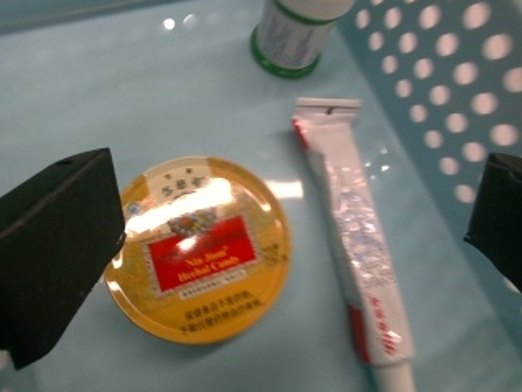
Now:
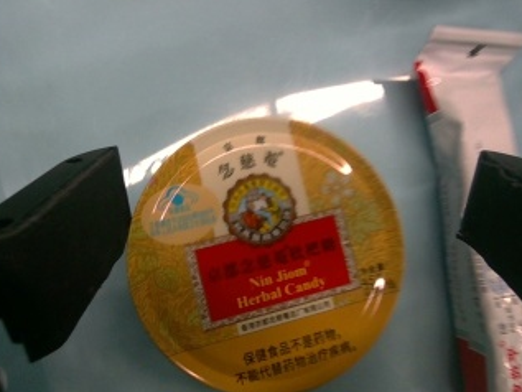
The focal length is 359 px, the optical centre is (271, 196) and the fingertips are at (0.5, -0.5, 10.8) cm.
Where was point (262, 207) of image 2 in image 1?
[192, 213]
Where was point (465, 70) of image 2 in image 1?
[326, 123]
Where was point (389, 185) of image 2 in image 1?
[277, 194]
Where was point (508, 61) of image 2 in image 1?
[354, 117]
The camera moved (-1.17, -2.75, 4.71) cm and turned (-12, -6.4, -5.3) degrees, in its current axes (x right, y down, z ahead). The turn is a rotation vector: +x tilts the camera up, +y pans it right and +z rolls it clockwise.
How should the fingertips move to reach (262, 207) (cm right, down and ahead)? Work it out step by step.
Same point in image 1: (192, 213)
Lens distortion: small
Without the rotation = (192, 213) rotated by (12, 6.4, 5.3) degrees = (235, 132)
Parallax in y = 132 − 207 = -75 px
Pixels from centre = 132 − 196 = -64 px
Depth = (focal length × move down − pixels from centre × move ahead) ÷ parallax = (359 × (-2.75) − (-64) × 4.71) ÷ (-75) = (-987.25 − (-301.44)) ÷ (-75) = -685.81 ÷ (-75) = 9.1 cm
Right of the camera = (x − centre x) × depth ÷ focal length = (262 − 271) × 9.1 ÷ 359 = -0.2 cm
Down from the camera = (y − centre y) × depth ÷ focal length = (207 − 196) × 9.1 ÷ 359 = 0.3 cm
Offset = (right, down, depth) − fingertips = (-0.2, 0.3, 9.1) − (0.5, -0.5, 10.8) = (-0.7, 0.8, -1.7) cm
Between the fingers? yes
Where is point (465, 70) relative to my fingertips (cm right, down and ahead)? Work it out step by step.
Same point in image 1: (326, 123)
Lens distortion: small
Without the rotation = (326, 123) rotated by (12, 6.4, 5.3) degrees = (384, 45)
Parallax in x = 384 − 465 = -81 px
Pixels from centre = 384 − 271 = 113 px
Depth = (focal length × move right − pixels from centre × move ahead) ÷ parallax = (359 × (-1.17) − 113 × 4.71) ÷ (-81) = (-420.03 − 532.23) ÷ (-81) = -952.26 ÷ (-81) = 11.8 cm
Right of the camera = (x − centre x) × depth ÷ focal length = (465 − 271) × 11.8 ÷ 359 = 6.4 cm
Down from the camera = (y − centre y) × depth ÷ focal length = (70 − 196) × 11.8 ÷ 359 = -4.1 cm
Offset = (right, down, depth) − fingertips = (6.4, -4.1, 11.8) − (0.5, -0.5, 10.8) = (5.9, -3.6, 1.0) cm
Between the fingers? no
